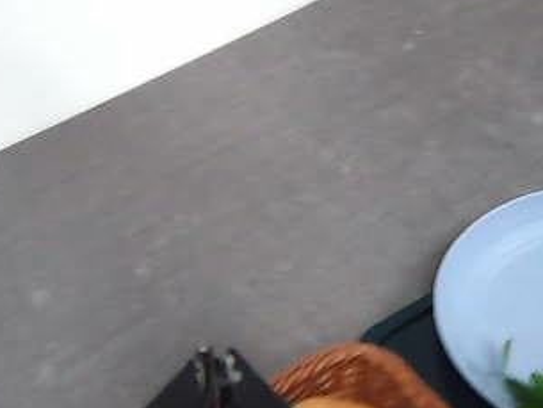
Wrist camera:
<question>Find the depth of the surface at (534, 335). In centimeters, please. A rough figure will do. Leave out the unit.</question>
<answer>51</answer>
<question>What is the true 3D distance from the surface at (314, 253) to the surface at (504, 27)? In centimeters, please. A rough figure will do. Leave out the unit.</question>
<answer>31</answer>
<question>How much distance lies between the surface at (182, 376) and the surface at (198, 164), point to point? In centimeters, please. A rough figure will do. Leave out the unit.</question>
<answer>58</answer>
